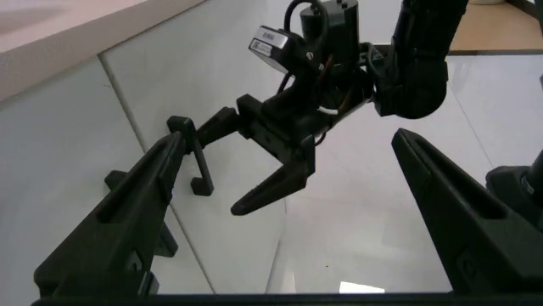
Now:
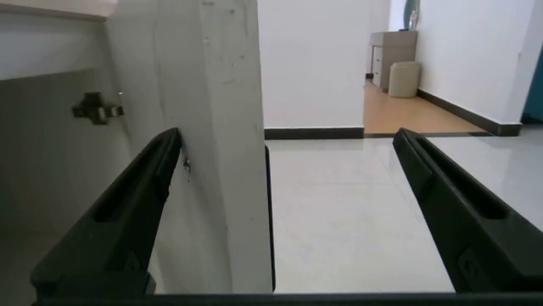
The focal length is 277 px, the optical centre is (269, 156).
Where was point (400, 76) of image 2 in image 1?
out of view
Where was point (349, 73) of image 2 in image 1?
out of view
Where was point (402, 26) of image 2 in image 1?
out of view
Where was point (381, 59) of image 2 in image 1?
out of view
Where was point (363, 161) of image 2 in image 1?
hidden
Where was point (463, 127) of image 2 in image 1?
out of view
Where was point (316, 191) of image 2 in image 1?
hidden
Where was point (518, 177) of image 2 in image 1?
out of view
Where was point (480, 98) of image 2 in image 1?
out of view
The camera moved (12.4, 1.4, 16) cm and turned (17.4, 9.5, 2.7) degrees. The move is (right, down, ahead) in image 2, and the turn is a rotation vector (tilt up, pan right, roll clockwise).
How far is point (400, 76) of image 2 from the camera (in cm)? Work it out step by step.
Match in image 1: out of view, so can't triangulate
Depth: about 283.8 cm
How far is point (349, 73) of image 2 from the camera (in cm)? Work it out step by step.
Match in image 1: out of view, so can't triangulate
Depth: about 184.7 cm
